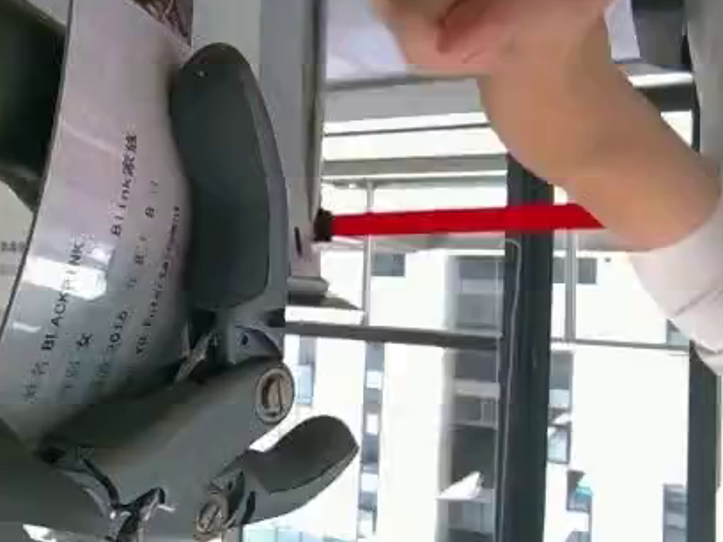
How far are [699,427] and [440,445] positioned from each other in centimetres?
101.9

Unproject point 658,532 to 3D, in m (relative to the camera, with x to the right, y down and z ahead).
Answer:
(1.129, 1.016, 3.272)

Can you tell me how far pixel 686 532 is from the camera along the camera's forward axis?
10.547 ft

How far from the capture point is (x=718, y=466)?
320.7 cm

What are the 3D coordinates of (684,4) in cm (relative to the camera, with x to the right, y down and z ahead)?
(34.9, -29.5, 90.3)

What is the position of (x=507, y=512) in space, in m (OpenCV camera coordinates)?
(0.570, 0.978, 3.297)

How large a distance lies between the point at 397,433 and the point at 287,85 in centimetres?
259.8

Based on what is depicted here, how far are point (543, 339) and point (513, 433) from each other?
1.321 feet

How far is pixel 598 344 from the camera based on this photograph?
11.122 feet

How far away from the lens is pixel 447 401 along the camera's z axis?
3.60 metres

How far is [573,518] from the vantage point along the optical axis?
3371 millimetres

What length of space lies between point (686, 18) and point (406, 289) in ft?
9.21

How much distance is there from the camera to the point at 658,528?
327.4 centimetres

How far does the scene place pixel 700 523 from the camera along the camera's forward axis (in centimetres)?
318.0

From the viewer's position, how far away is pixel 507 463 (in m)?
3.30

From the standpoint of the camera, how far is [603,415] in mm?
3367
